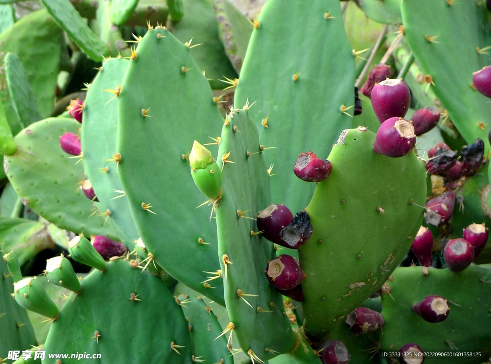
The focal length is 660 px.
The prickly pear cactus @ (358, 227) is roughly 110 millimeters across.
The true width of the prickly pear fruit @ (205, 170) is 23 millimeters.
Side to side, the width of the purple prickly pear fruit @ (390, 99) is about 39 millimeters.
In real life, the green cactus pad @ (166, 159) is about 266 millimeters long.
